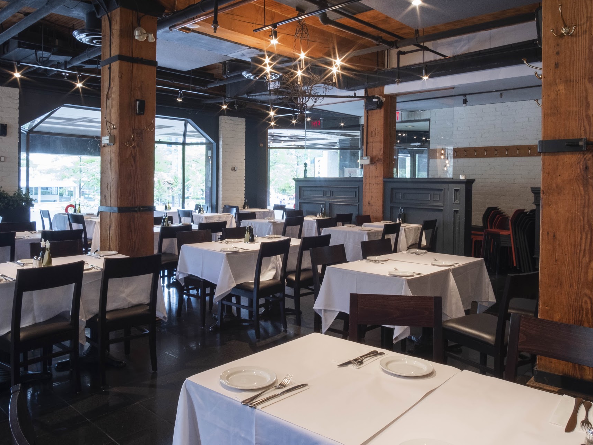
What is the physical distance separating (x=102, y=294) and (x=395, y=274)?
7.25ft

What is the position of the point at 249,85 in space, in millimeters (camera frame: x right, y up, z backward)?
(-1029, 2985, -10554)

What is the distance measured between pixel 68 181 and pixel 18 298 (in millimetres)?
9102

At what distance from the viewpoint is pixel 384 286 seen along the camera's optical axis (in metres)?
3.92

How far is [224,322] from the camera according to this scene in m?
5.30

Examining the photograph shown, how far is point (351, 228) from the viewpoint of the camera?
7.65 metres

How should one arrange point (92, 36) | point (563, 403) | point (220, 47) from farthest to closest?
point (220, 47) → point (92, 36) → point (563, 403)

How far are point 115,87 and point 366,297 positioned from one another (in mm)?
4378

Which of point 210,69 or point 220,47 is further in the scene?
point 210,69

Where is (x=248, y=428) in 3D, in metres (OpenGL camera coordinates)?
(-0.16, -0.66, -1.62)

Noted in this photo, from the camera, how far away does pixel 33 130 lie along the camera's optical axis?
1046 centimetres

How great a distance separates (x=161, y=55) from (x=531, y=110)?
7.74 metres

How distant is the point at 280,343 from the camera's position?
4721 millimetres

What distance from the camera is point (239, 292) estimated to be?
15.9 ft

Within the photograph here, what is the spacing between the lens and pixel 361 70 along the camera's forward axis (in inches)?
360

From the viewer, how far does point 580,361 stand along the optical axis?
205cm

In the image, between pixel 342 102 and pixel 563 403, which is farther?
pixel 342 102

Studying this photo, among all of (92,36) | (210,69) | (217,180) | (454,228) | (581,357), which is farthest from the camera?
(217,180)

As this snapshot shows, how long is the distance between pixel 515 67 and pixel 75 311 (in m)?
7.52

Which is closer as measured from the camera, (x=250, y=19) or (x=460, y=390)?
(x=460, y=390)

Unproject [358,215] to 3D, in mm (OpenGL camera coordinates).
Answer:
(1197, 149, -9560)

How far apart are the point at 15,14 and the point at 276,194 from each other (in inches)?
379

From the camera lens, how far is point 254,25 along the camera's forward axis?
6.77 m
